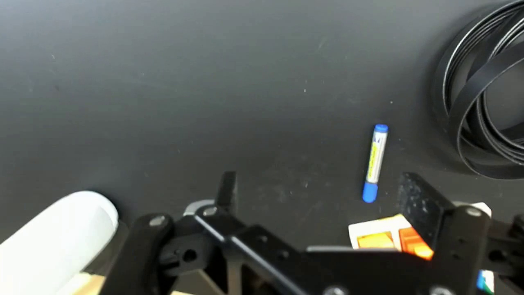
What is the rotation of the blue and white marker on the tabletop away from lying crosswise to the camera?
90°
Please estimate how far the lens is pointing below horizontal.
64°
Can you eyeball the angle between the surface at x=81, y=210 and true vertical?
0°
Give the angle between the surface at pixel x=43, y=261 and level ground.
86°
